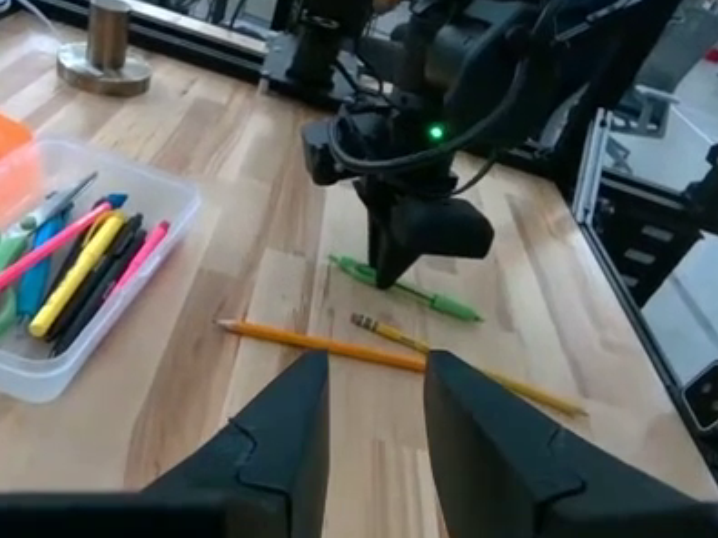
- Depth order question: does the spot at 344,273 come after the spot at 466,488 going away from the camera? (yes/no)
- Yes
- Estimate depth: the spot at 111,228. Answer in millimeters.
- About 408 mm
- the spot at 269,129 further from lens than the spot at 224,2
(yes/no)
- No
- Check which of the spot at 462,329 and the spot at 626,297 is farther from the camera.
- The spot at 626,297
